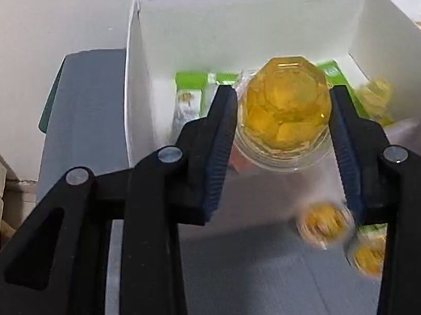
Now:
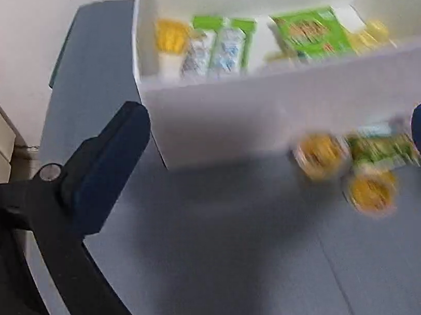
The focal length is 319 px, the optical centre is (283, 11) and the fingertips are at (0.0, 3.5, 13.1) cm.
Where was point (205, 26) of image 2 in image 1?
[194, 86]
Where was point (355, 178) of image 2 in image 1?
[359, 244]
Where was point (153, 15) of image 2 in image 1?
[144, 73]
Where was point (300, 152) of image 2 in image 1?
[304, 225]
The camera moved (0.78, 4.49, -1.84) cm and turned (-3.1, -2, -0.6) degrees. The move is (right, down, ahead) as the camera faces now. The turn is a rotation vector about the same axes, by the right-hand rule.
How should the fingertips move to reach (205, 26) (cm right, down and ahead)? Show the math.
Same point in image 1: (194, 86)
Lens distortion: small
With the camera's turn undone = (194, 86) rotated by (3.1, 2, 0.6) degrees = (206, 67)
Shift in y = 67 - 26 = 41 px
Pixels from centre = 67 - 11 = 56 px
Depth = (focal length * move down - pixels from centre * move ahead) / shift = (319 * 4.49 - 56 * (-1.84)) / 41 = (1432.31 - (-103.04)) / 41 = 1535.35 / 41 = 37.4 cm
Right of the camera = (x - centre x) * depth / focal length = (205 - 283) * 37.4 / 319 = -9.1 cm
Down from the camera = (y - centre y) * depth / focal length = (26 - 11) * 37.4 / 319 = 1.8 cm
From the fingertips = (right, down, depth) - fingertips = (-9.1, 1.8, 37.4) - (0.0, 3.5, 13.1) = (-9.1, -1.7, 24.3) cm
Between the fingers? no
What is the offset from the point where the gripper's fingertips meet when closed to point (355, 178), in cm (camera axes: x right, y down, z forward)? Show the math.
Same point in image 1: (359, 244)
Lens distortion: too large to triangulate
Estimated depth ~ 23.4 cm
Right of the camera ~ 6.0 cm
Down from the camera ~ 13.9 cm
From the fingertips = (right, down, depth) - fingertips = (6.0, 13.9, 23.4) - (0.0, 3.5, 13.1) = (6.0, 10.4, 10.3) cm
Between the fingers? no
